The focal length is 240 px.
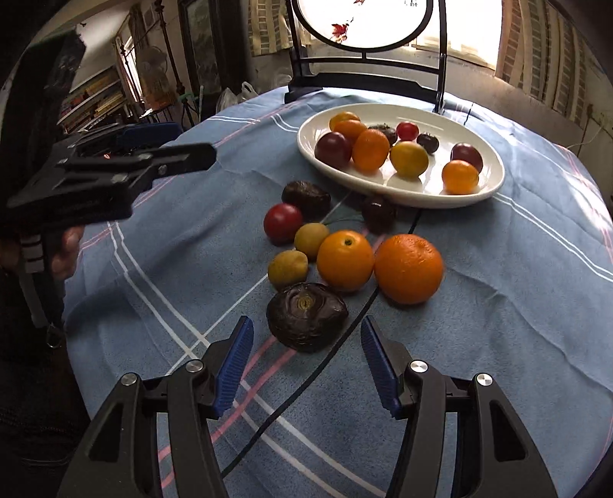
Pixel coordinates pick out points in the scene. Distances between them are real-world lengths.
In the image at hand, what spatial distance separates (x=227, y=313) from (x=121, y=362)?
0.10 m

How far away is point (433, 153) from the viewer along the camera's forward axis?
0.25 m

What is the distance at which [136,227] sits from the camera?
23.2cm

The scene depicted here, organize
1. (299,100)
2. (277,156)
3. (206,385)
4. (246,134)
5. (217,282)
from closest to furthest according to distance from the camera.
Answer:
(206,385)
(217,282)
(277,156)
(246,134)
(299,100)

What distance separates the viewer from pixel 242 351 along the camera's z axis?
0.10 metres

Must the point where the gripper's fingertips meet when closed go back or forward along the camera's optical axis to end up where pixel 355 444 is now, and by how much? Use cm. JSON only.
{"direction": "back", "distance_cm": 3.4}

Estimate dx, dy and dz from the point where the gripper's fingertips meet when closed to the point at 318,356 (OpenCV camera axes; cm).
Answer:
(0.5, 1.9, 0.2)

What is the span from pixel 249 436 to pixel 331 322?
82mm

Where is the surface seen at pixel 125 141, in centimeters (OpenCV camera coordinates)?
(-15.0, -9.8, 13.1)

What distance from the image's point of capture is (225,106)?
3.433 ft

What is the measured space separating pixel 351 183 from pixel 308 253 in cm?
6.8

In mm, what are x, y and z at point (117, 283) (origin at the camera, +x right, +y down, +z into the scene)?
(-191, 22, 179)

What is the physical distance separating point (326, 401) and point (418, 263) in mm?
93

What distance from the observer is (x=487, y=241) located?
16.6 cm

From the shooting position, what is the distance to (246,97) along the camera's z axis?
1.08 metres

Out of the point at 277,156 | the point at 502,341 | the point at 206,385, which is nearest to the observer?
the point at 206,385

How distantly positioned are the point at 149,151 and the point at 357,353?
165mm

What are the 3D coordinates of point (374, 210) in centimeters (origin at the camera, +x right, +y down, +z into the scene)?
(5.2, -3.9, 17.5)

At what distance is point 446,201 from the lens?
0.16 meters

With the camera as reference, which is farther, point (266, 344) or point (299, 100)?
point (299, 100)

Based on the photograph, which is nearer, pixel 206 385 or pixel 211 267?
pixel 206 385

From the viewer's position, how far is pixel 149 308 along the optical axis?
0.520 feet

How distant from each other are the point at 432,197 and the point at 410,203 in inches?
0.84

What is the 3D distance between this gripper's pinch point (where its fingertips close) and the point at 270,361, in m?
0.03

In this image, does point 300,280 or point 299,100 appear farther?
point 299,100

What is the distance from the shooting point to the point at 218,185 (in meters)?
0.25

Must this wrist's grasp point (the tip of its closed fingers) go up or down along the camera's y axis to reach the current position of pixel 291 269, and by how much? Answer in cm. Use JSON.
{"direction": "up", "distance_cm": 3.1}
